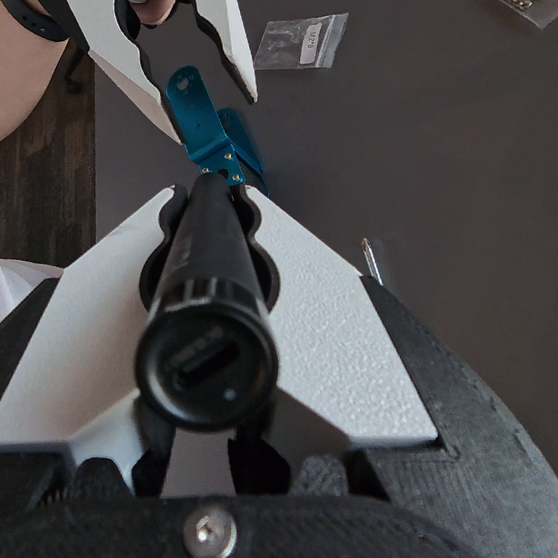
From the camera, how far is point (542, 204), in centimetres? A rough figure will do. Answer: 23 cm
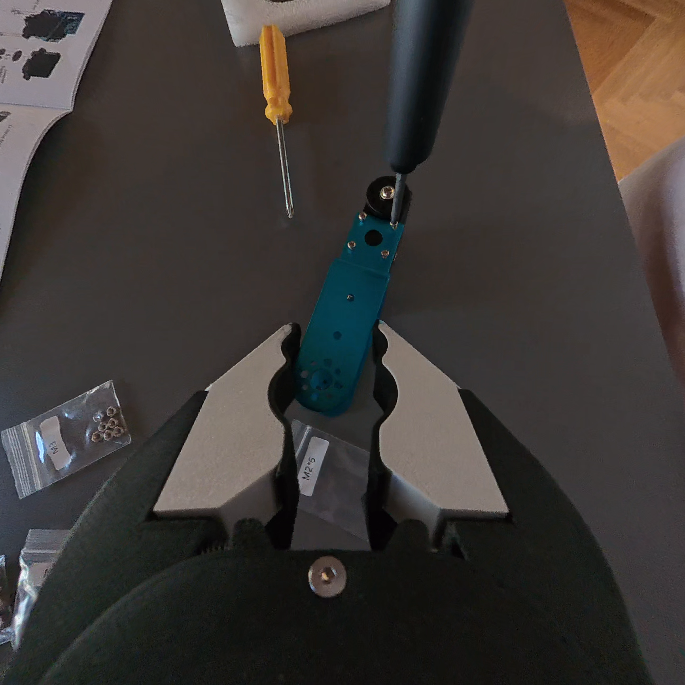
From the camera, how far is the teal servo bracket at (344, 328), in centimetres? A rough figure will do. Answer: 13 cm
